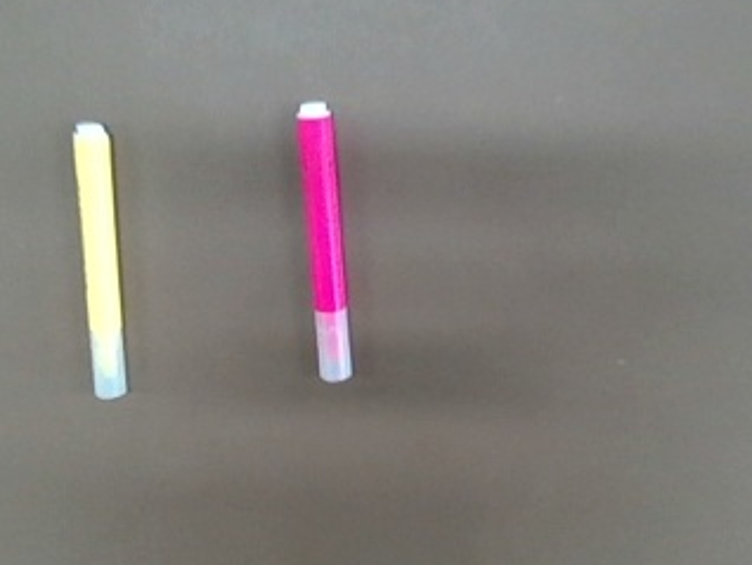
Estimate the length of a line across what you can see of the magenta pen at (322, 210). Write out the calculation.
True size: about 13.4 cm
Opposite edges: (313, 102), (338, 382)
Apparent size = sqrt((338 - 313)^2 + (382 - 102)^2) = 281 px
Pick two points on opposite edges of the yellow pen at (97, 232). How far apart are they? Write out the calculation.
True size: about 13.3 cm
Opposite edges: (91, 123), (108, 399)
Apparent size = sqrt((108 - 91)^2 + (399 - 123)^2) = 277 px
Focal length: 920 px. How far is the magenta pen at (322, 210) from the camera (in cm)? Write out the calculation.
Distance = focal length * true size / apparent size = 920 * 13.4 / 281 = 43.9 cm
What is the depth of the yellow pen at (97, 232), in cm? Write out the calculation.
Distance = focal length * true size / apparent size = 920 * 13.3 / 277 = 44.2 cm
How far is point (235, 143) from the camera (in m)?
0.42
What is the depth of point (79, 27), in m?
0.41
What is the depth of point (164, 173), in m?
0.43
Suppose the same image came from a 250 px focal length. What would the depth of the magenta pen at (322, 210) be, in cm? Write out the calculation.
Distance = focal length * true size / apparent size = 250 * 13.4 / 281 = 11.9 cm
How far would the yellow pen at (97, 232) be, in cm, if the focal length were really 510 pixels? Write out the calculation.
Distance = focal length * true size / apparent size = 510 * 13.3 / 277 = 24.5 cm
